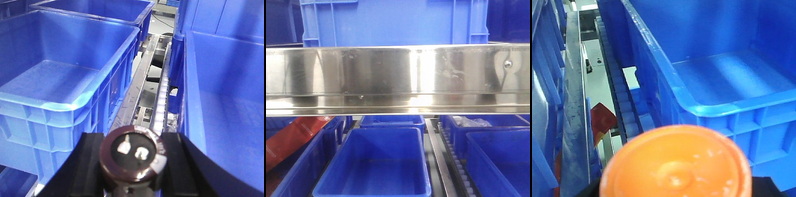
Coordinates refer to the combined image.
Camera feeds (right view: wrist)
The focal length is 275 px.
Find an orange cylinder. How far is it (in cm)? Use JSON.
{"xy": [675, 185], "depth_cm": 8.4}
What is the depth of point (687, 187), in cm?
8.4
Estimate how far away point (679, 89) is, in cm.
25.2
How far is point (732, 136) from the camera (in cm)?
24.4
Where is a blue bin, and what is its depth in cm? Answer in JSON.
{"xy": [730, 107], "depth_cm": 22.3}
